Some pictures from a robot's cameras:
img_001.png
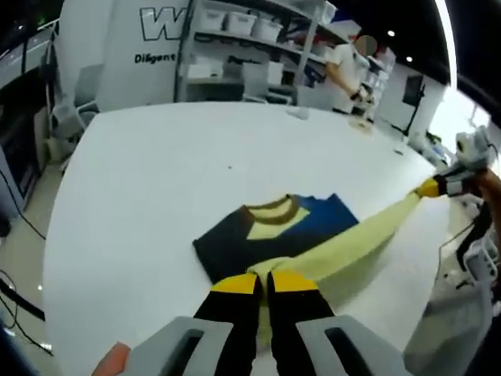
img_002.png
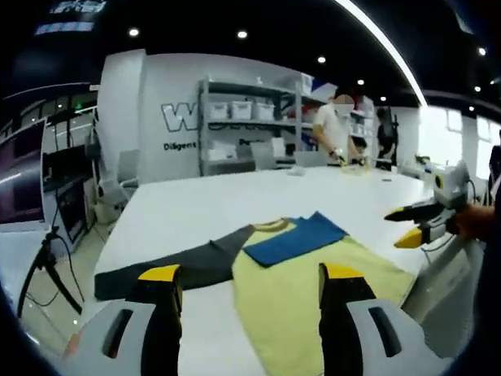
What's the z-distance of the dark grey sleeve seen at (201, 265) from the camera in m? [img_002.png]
0.334 m
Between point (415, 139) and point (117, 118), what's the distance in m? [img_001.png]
3.862 m
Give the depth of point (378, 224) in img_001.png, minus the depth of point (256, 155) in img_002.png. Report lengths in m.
-1.959 m
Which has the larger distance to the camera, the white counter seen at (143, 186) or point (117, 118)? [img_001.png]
point (117, 118)
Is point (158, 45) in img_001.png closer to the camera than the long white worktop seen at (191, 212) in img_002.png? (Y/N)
N
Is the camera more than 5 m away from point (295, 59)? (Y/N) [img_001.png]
N
